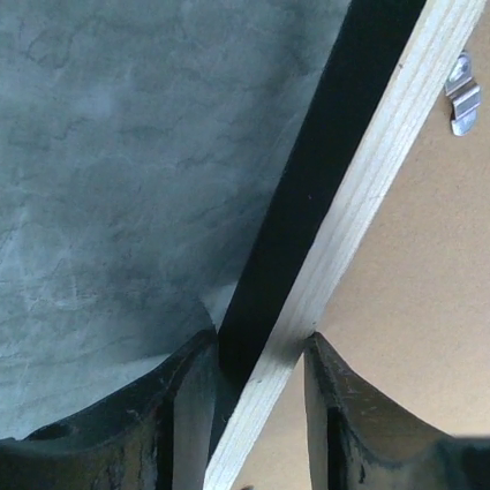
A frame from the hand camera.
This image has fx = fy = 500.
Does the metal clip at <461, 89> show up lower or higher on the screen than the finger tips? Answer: higher
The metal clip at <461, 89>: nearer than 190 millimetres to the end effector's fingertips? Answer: yes
